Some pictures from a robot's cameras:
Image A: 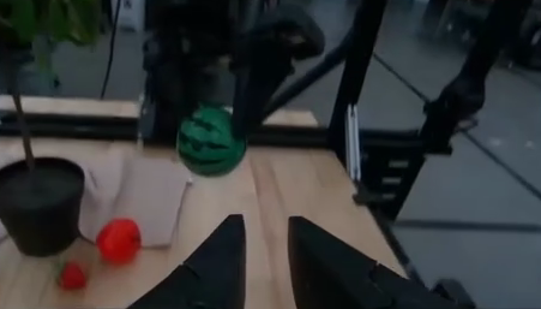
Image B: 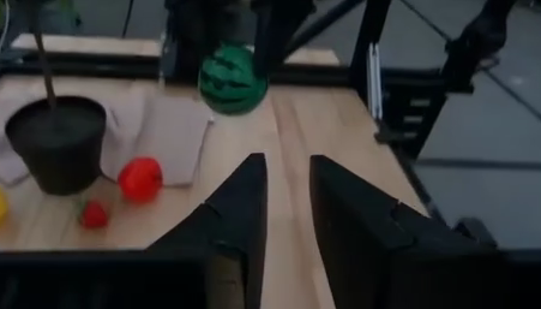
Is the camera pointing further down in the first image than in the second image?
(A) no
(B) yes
(A)
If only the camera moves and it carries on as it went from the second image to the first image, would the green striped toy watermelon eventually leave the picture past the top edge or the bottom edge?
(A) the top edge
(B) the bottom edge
(B)
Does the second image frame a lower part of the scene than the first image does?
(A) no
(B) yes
(B)
